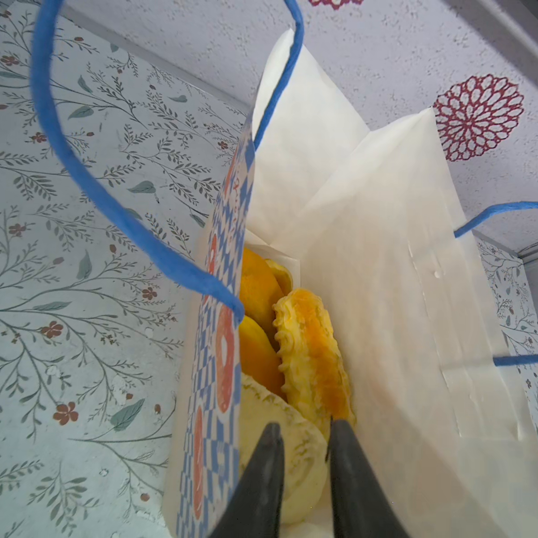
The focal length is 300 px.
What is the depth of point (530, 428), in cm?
15.6
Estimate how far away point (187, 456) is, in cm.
18.9
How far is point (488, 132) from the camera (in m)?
0.568
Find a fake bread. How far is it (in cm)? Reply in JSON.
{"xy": [316, 387], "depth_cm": 26.9}
